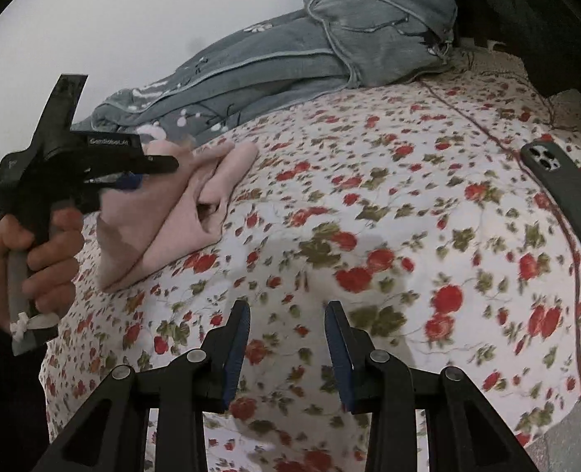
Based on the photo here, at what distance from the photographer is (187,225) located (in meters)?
0.235

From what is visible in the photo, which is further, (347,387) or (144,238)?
(144,238)

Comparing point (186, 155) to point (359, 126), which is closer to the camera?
point (186, 155)

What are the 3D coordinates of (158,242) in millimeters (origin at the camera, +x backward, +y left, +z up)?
(-235, 135, -6)

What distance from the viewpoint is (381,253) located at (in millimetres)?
159

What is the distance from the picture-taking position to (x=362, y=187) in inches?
8.56

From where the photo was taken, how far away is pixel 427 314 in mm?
128

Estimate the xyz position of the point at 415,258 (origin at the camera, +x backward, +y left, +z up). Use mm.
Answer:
(-146, -78, -14)

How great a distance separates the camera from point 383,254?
158 mm

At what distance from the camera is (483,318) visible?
11.4 cm

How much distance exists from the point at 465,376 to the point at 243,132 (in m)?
0.500

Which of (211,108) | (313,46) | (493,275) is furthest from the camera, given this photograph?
(211,108)

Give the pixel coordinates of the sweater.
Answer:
(182, 209)

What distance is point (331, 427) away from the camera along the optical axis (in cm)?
11.8

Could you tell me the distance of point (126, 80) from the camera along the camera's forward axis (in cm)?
61.9

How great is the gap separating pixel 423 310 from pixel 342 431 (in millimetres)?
87

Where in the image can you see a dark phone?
[563, 197]

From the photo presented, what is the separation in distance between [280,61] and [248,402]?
0.526 m

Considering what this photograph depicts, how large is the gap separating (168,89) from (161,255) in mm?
473
